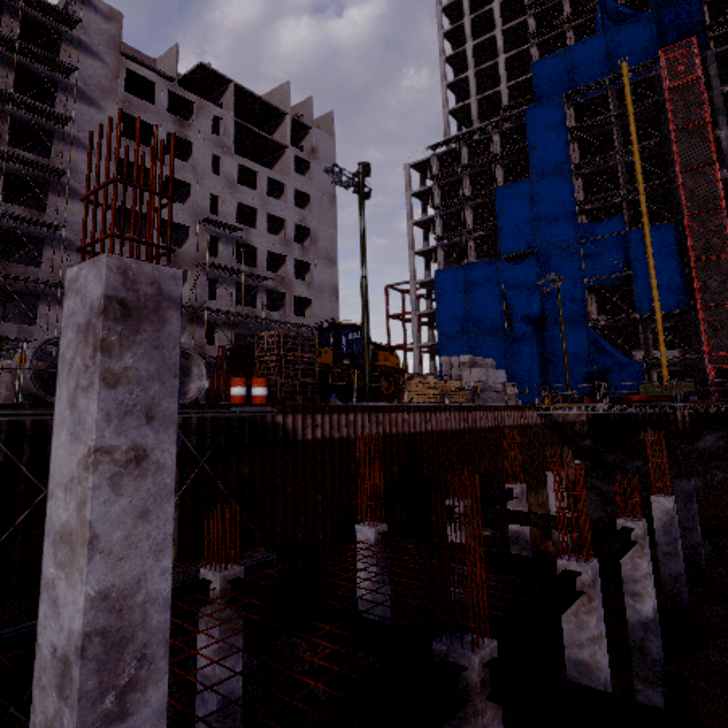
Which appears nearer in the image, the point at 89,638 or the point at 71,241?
the point at 89,638

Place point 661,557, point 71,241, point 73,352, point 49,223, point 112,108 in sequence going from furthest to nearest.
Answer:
1. point 112,108
2. point 71,241
3. point 49,223
4. point 661,557
5. point 73,352

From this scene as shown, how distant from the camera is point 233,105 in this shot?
157 ft

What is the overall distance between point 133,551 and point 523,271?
56.4 metres

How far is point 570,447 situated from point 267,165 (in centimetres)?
4150

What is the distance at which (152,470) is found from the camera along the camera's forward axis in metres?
3.40

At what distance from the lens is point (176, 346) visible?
3.59 meters

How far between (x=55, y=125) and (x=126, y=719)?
41.4m

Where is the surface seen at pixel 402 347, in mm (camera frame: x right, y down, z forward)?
(4850, -2473, 70316)

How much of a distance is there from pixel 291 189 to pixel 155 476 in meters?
54.6

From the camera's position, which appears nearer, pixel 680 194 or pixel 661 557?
pixel 661 557

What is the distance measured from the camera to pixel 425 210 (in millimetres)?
69667

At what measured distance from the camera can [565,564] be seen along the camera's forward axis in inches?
440

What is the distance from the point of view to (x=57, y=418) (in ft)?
11.2

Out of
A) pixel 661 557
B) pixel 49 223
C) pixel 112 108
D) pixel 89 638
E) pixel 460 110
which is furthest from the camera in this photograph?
pixel 460 110

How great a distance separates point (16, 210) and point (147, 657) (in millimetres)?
37664

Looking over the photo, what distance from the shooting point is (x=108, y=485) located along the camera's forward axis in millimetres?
3149

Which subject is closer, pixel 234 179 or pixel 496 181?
pixel 234 179

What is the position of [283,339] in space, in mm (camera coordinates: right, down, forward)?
(-3086, -966, 19118)

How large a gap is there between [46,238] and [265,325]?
2128 centimetres

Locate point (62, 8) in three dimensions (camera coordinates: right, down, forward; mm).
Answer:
(-21647, -25507, 32571)

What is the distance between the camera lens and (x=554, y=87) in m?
58.6

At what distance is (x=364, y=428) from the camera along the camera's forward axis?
21432 mm
